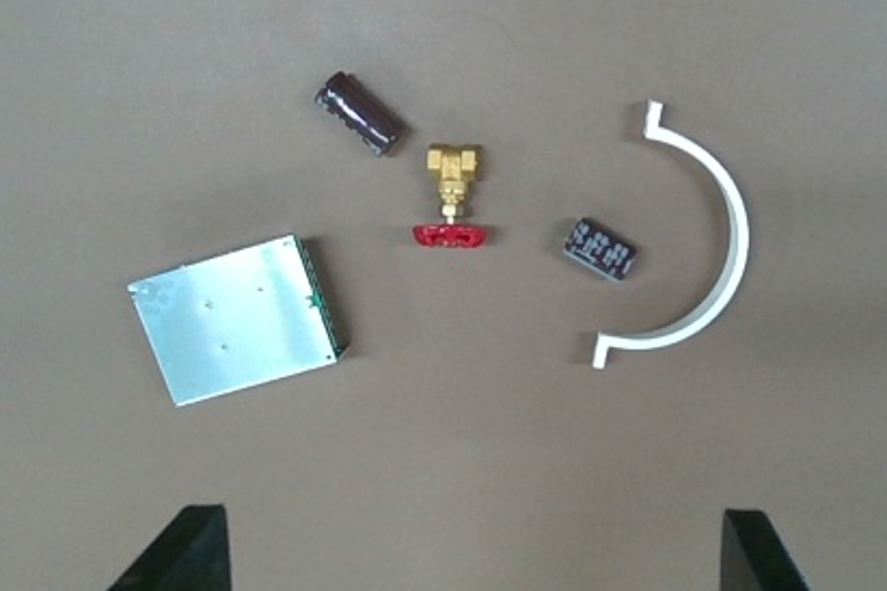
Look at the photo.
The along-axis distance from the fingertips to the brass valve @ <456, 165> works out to 17.3 inches.
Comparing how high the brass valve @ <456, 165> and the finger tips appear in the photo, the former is higher.
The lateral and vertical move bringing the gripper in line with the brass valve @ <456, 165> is 1.6 inches to the left and 3.0 inches up.
